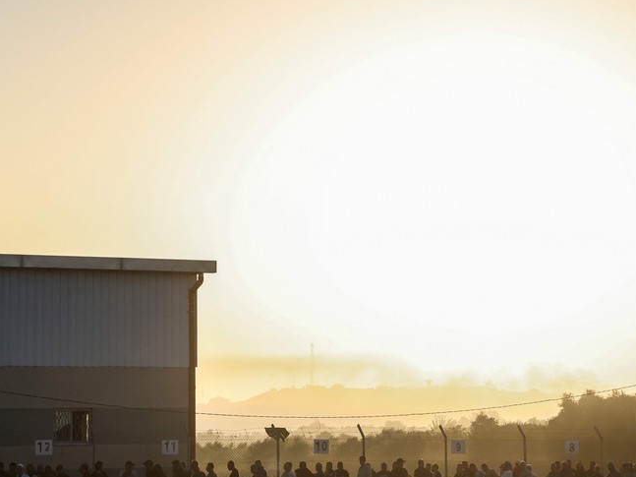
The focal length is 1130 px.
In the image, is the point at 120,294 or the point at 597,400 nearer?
the point at 120,294

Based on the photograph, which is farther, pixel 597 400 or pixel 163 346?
pixel 597 400

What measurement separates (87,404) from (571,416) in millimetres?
52942

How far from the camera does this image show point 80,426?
31.1m

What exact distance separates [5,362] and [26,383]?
2.57ft

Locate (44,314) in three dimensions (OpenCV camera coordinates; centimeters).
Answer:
(-752, 208, 3130)

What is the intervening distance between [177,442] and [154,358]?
95.2 inches

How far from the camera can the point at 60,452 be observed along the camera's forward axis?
101ft

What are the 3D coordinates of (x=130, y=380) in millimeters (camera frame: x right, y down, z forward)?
(-5235, 3947, 31719)

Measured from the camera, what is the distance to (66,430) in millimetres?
31004

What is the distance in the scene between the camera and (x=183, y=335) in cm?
3250

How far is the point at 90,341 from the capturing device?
31574 millimetres

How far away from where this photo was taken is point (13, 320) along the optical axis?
102ft

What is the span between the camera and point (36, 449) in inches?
1199

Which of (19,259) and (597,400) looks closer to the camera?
(19,259)

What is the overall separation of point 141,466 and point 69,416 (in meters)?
2.39

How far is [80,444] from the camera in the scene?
30958 mm

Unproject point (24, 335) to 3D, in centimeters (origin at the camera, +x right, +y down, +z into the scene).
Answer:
(-799, 265, 3096)

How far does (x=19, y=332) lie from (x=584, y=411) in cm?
5411

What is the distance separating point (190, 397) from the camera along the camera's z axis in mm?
32157

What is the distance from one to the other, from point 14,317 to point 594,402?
55.3 meters
